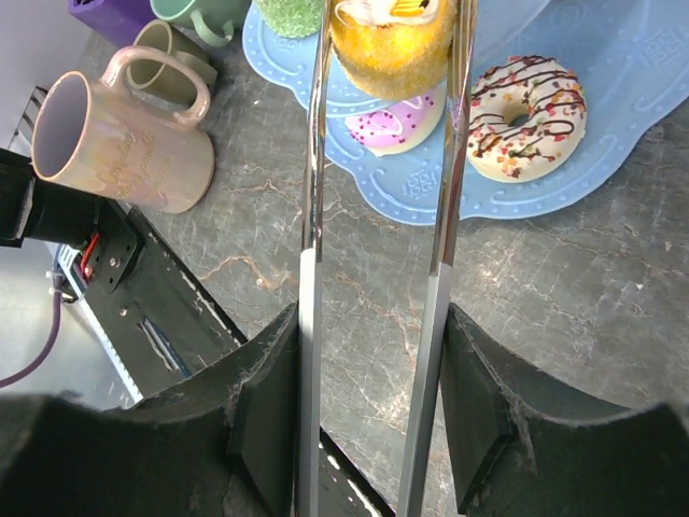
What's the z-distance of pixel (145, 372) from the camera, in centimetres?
44.4 cm
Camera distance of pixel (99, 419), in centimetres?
4.3 cm
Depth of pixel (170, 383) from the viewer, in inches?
16.5 in
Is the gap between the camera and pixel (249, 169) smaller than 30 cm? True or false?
False
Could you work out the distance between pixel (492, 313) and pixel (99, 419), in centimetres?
24.9 cm
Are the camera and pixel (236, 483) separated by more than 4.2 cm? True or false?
True
